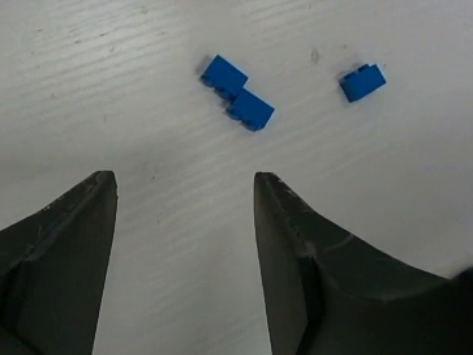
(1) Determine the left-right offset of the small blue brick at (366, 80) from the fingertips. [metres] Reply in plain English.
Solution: Seen from the wrist camera, the small blue brick at (366, 80) is offset from the fingertips by 0.072 metres to the right.
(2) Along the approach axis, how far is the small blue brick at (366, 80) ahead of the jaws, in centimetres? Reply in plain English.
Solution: The remaining forward travel before the fingers are even with the small blue brick at (366, 80) is 6.9 centimetres.
